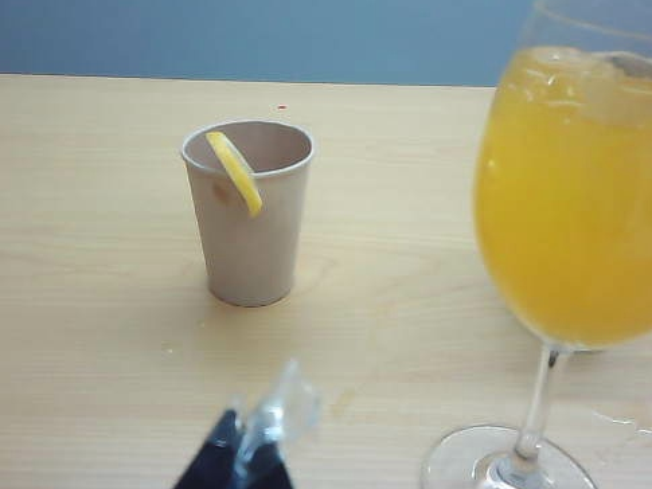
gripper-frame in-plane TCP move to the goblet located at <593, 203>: 0.082 metres right, 0.002 metres up.
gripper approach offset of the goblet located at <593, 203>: 0.069 metres.
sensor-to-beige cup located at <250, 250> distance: 0.335 metres.
